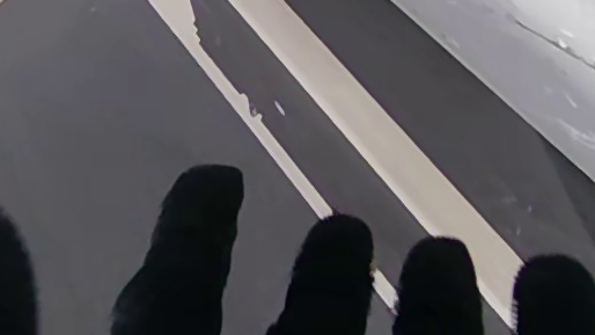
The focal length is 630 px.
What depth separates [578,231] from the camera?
19.20 inches

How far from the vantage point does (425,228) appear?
0.512 metres

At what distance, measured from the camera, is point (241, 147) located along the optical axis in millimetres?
560

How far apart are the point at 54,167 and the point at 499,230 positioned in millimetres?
393

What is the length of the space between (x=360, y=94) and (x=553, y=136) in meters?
0.148

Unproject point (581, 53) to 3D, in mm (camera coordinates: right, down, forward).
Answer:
(143, -59, 345)

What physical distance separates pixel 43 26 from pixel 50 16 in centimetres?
1.2

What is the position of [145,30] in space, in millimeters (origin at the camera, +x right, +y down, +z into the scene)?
(-150, -134, 598)

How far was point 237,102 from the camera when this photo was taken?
0.567 metres

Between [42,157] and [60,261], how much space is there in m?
0.104

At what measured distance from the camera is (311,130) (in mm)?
549

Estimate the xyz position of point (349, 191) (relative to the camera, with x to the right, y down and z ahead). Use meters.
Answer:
(0.040, 0.019, 0.534)

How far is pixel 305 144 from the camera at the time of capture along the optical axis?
54.9cm

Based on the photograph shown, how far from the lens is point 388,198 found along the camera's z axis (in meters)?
0.525

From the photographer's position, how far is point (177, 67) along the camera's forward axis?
1.917 ft

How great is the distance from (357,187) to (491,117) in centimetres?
11.6

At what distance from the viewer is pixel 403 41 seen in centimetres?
54.1

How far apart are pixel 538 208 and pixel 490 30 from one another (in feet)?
0.492
